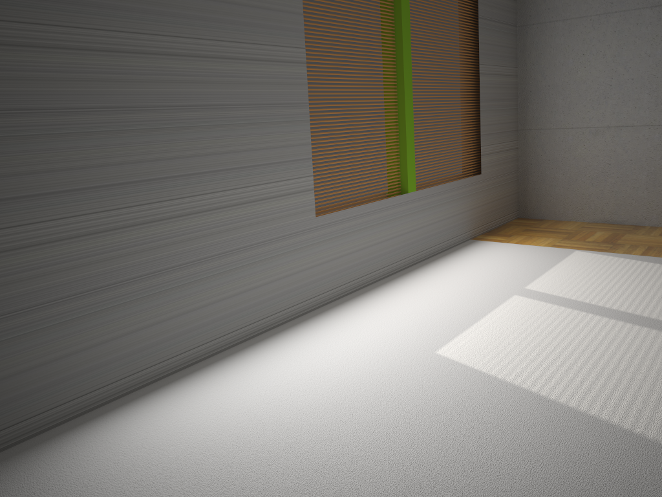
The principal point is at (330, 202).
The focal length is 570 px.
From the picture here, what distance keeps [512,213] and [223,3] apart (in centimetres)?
479

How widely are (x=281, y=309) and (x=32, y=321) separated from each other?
5.34ft

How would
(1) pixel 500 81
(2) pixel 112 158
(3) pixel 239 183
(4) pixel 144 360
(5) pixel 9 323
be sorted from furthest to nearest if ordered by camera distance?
(1) pixel 500 81 → (3) pixel 239 183 → (4) pixel 144 360 → (2) pixel 112 158 → (5) pixel 9 323

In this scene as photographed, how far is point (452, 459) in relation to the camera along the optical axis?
225 centimetres

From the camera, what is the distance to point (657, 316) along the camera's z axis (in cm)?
362

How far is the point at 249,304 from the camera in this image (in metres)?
3.60

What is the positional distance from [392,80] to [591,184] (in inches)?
121

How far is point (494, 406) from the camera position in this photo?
2.63m

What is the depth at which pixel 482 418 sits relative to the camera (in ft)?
8.30

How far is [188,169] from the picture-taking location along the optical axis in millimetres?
3182

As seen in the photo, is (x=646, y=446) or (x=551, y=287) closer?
(x=646, y=446)

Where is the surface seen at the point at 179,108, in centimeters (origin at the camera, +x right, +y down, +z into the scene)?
(-83, -51, 312)

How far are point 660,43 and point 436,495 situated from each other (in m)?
5.61

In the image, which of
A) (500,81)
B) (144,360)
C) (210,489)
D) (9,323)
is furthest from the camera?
(500,81)

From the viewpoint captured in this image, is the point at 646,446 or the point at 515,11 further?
the point at 515,11

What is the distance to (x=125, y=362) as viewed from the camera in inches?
115

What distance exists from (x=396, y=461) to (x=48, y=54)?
90.1 inches

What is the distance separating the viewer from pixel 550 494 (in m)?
2.01

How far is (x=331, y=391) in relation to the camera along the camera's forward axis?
9.40 feet

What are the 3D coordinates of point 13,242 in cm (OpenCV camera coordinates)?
(-138, 17, 248)

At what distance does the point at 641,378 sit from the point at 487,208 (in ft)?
12.0

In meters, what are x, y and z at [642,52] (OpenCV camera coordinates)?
(3.29, -1.58, 6.03)
